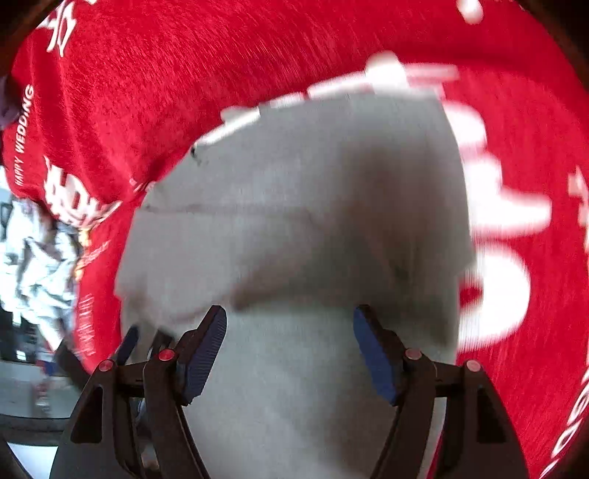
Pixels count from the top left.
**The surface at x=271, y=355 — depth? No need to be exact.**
146 mm

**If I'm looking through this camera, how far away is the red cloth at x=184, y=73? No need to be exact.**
159 mm

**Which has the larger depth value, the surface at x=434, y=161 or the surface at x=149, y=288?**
the surface at x=149, y=288

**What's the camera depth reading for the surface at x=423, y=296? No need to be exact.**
107 mm

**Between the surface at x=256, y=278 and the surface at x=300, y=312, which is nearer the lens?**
the surface at x=300, y=312

